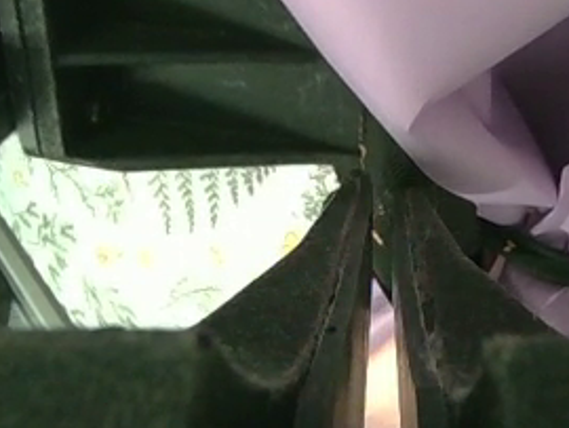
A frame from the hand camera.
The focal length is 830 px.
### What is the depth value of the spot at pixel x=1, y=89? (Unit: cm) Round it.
16

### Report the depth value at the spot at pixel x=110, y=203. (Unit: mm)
425

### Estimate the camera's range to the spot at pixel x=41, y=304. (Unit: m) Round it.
0.52

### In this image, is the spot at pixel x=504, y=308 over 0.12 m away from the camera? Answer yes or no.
No.

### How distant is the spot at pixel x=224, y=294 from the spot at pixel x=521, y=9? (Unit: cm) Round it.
6

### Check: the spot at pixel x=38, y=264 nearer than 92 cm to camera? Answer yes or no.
Yes.

